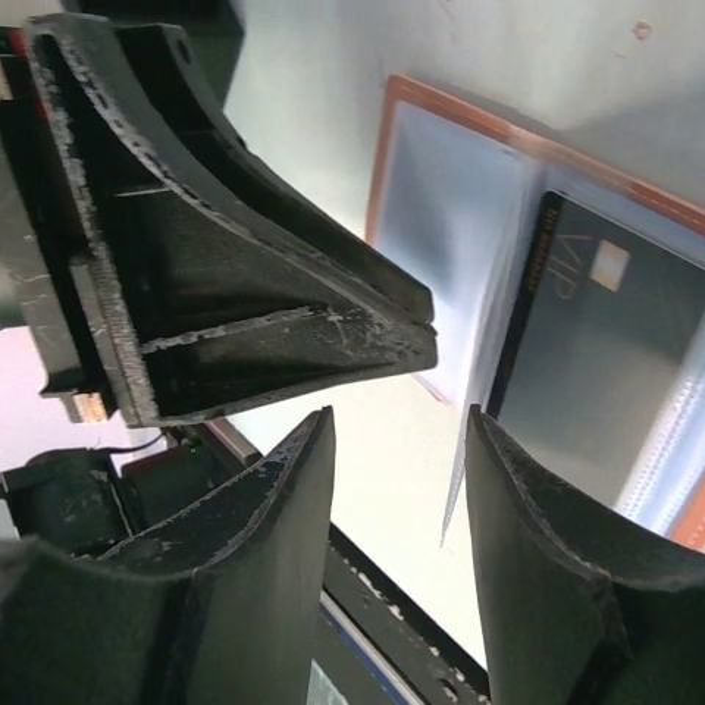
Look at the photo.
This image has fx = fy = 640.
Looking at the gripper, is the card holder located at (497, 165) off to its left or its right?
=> right
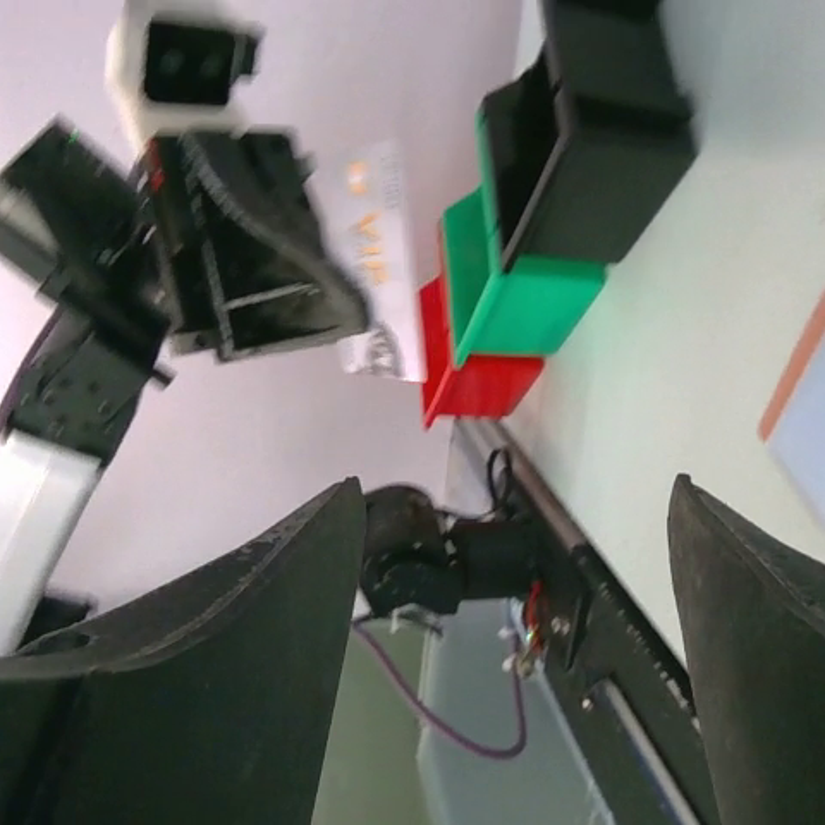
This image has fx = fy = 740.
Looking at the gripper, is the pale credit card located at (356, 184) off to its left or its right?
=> left
